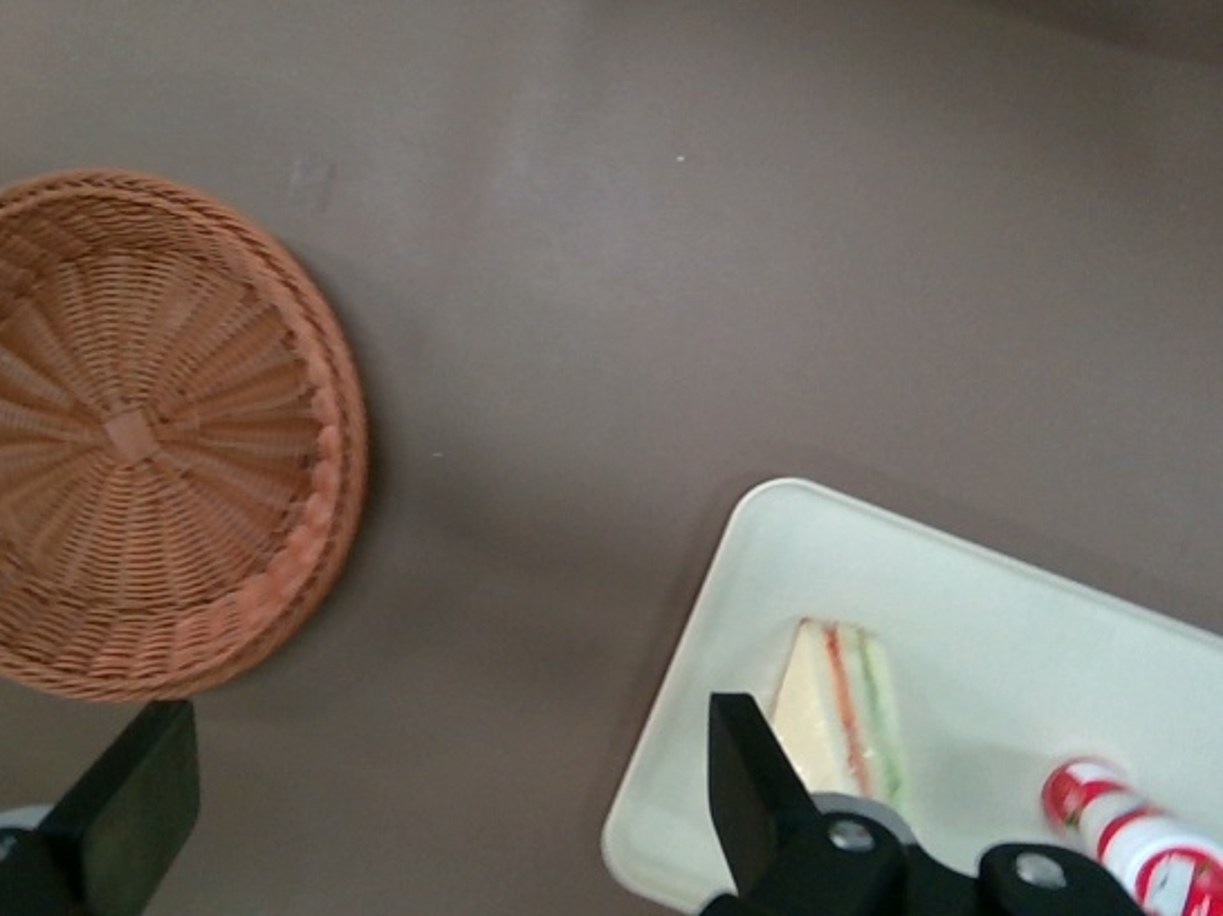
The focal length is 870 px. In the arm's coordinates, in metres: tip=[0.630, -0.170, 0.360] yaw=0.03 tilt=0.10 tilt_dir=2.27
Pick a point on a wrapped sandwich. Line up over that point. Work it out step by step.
Wrapped sandwich: pixel (842, 701)
Going straight down, the gripper lands at: (526, 427)
Error right in the image ≈ 0.179 m
Error up in the image ≈ -0.156 m
Image right, in the arm's axes = (cos(yaw), sin(yaw)) = (cos(0.03), sin(0.03)) = (1.000, 0.030)
Image up, in the arm's axes = (-sin(yaw), cos(yaw)) = (-0.030, 1.000)
Move = error right × image right + error up × image up = 0.179 × (1.000, 0.030) + (-0.156) × (-0.030, 1.000) = (0.184, -0.151) m
Target = tip + move = (0.630, -0.170) + (0.184, -0.151) = (0.814, -0.321) m
Distance to move = √(0.184² + (-0.151)²) = 0.238 m
Lined up before moving (within 0.02 m)? 0.238 ≥ 0.02, so no
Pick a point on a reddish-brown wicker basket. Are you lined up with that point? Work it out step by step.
Reddish-brown wicker basket: pixel (102, 432)
Going straight down, the gripper lands at: (526, 427)
Error right in the image ≈ -0.255 m
Error up in the image ≈ 0.000 m
Image right, in the arm's axes = (cos(yaw), sin(yaw)) = (cos(0.03), sin(0.03)) = (1.000, 0.030)
Image up, in the arm's axes = (-sin(yaw), cos(yaw)) = (-0.030, 1.000)
Move = error right × image right + error up × image up = -0.255 × (1.000, 0.030) + 0.000 × (-0.030, 1.000) = (-0.255, -0.008) m
Target = tip + move = (0.630, -0.170) + (-0.255, -0.008) = (0.375, -0.178) m
Distance to move = √((-0.255)² + (-0.008)²) = 0.255 m
Lined up (within 0.02 m)? 0.255 ≥ 0.02, so no
